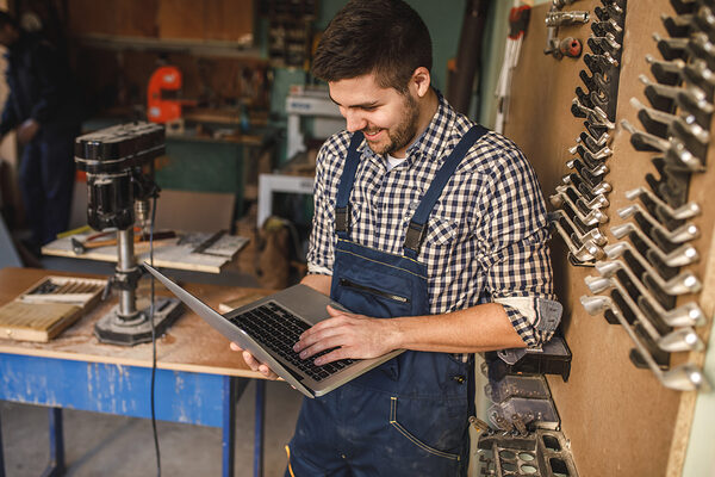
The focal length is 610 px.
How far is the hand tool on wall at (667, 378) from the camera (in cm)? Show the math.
Endpoints: (581, 297), (701, 390)
Physical size ≈ 17.9 cm
Apparent size = √((701 − 581)² + (390 − 297)²) = 152 px
Depth = focal length × physical size ÷ apparent size = 610 × 17.9 ÷ 152 = 71.8 cm
